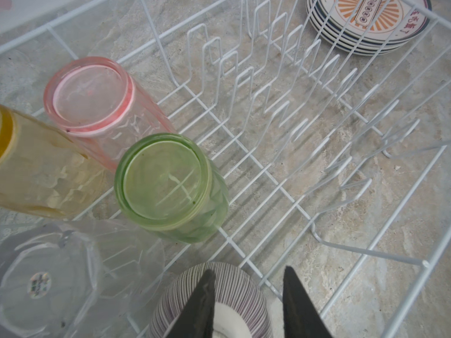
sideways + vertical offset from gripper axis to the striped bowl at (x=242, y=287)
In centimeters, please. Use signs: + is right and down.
(-0.1, 7.3)
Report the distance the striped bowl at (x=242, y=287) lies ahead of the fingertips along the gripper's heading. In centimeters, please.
4.5
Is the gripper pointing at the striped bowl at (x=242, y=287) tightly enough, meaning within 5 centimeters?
No
